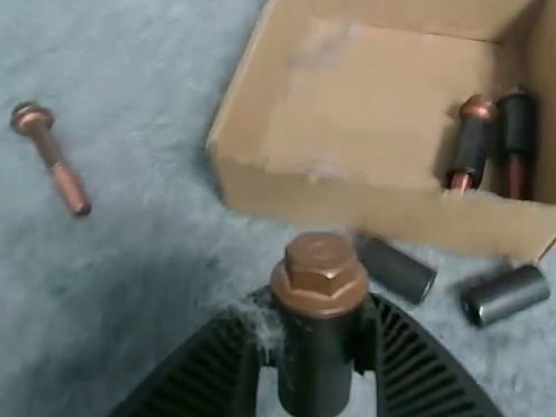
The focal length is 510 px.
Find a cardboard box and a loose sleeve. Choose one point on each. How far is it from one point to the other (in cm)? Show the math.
Cardboard box: at (342, 203), depth: about 22.6 cm
Loose sleeve: at (394, 267), depth: about 22.4 cm
Offset across the image: about 3.6 cm
Depth offset = 22.6 - 22.4 = 0.2 cm
Distance = sqrt(offset across the image^2 + depth offset^2) = sqrt(3.6^2 + 0.2^2) = 3.6 cm
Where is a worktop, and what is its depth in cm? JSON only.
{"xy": [115, 303], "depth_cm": 22.8}
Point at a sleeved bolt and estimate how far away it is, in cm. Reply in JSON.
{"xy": [316, 368], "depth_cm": 11.5}
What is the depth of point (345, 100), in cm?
29.6
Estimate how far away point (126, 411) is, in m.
0.08
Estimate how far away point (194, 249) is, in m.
0.24
